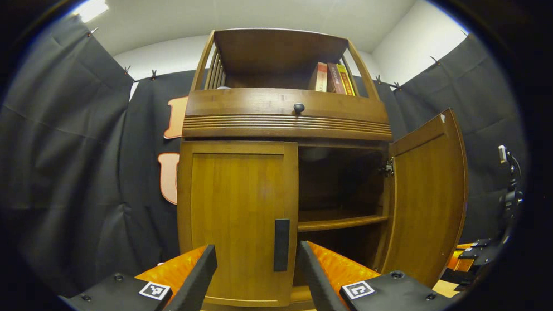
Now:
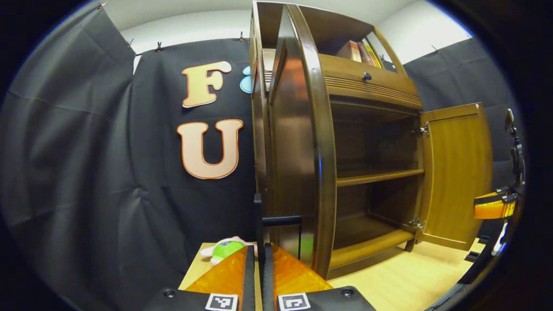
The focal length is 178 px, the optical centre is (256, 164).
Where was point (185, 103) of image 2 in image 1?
[166, 134]
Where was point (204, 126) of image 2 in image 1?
[180, 156]
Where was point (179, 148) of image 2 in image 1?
[159, 175]
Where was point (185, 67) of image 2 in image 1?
[171, 98]
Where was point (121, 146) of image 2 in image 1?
[111, 167]
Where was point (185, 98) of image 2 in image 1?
[167, 130]
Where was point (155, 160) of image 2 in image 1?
[140, 182]
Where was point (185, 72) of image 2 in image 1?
[170, 103]
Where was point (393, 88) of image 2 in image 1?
[345, 117]
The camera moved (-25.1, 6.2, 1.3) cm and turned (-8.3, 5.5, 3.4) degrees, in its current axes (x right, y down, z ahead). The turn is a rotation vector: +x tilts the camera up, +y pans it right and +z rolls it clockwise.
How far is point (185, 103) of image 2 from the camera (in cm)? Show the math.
In image 1: (166, 134)
Lens distortion: too large to triangulate
Estimated depth ≈ 84.3 cm
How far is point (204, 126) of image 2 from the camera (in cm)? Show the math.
In image 1: (180, 156)
Lens distortion: too large to triangulate
Estimated depth ≈ 85.4 cm
